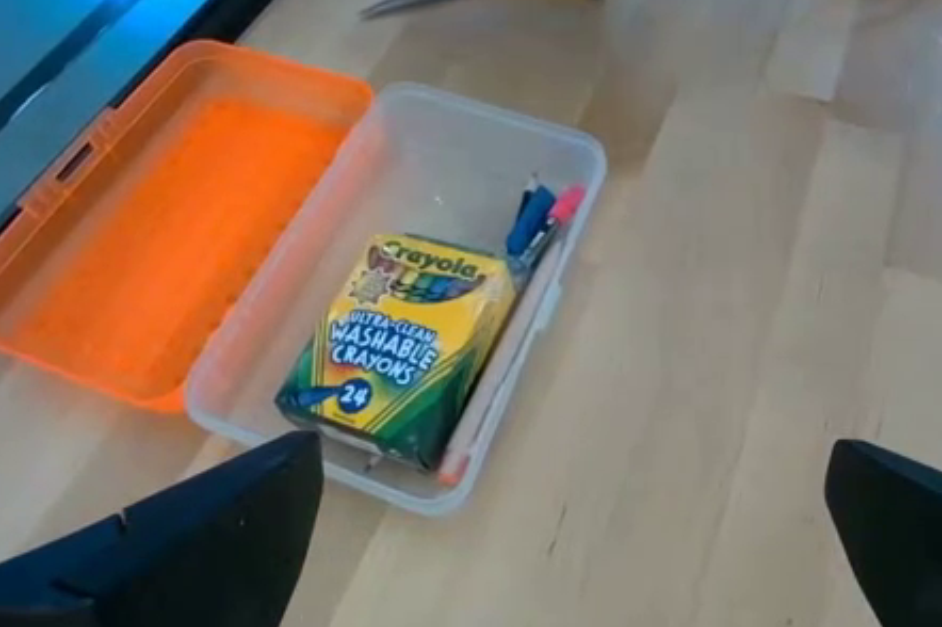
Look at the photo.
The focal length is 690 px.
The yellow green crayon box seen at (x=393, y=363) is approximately 7.5 centimeters in width.
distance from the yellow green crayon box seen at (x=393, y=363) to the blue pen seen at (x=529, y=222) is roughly 11.3 centimeters
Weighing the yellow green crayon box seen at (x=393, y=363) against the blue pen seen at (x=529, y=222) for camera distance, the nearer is the yellow green crayon box.
